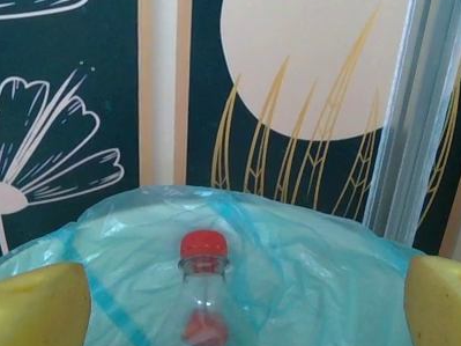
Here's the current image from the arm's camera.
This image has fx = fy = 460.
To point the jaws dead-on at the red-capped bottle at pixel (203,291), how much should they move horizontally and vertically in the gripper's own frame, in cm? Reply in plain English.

The in-plane displacement between the gripper axis and the red-capped bottle at pixel (203,291) amounts to 2 cm left and 14 cm down.

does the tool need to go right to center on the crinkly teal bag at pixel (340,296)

yes

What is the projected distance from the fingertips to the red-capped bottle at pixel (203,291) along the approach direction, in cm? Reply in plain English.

For the fingertips to be even with the red-capped bottle at pixel (203,291), the arm must advance 13 cm.

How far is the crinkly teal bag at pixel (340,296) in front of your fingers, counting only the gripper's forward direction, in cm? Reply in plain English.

Counting only the direction the gripper points, the crinkly teal bag at pixel (340,296) is ahead of the jaw tips by 13 cm.

